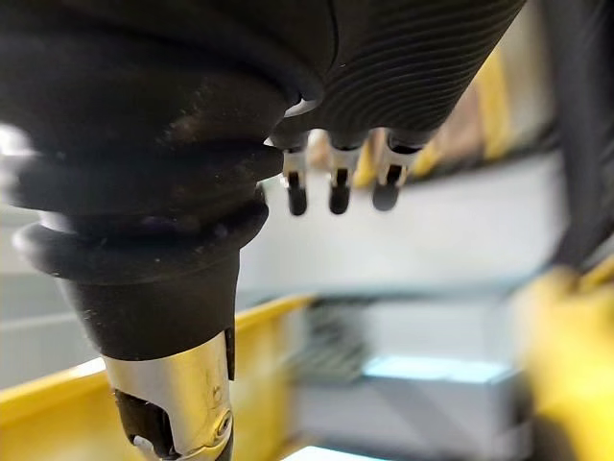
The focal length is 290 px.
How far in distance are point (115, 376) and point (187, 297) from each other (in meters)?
0.028

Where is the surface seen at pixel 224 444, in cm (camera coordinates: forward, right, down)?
(8.3, -2.2, 5.8)

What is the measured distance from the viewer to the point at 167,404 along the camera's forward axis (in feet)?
0.229

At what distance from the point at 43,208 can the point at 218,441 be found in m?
0.072

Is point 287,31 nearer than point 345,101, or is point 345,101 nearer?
point 287,31

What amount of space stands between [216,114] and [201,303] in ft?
0.129

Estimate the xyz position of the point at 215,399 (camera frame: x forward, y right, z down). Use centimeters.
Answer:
(7.8, -2.3, 4.2)

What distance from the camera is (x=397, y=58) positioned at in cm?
6.2

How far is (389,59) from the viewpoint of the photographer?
2.46 inches

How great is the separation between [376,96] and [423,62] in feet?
0.047

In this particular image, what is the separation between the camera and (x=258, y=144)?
0.060 meters

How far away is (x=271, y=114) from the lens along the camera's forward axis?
2.30 inches

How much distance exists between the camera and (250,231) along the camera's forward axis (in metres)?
0.065

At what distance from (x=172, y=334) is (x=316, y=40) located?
6.5 centimetres

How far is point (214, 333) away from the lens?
0.235 feet

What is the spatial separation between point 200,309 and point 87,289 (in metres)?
0.022

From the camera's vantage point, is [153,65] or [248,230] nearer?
[153,65]

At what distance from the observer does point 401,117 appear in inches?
3.36

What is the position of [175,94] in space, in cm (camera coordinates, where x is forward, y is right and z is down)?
(4.4, -1.9, -2.3)

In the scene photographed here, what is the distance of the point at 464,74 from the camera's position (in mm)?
68
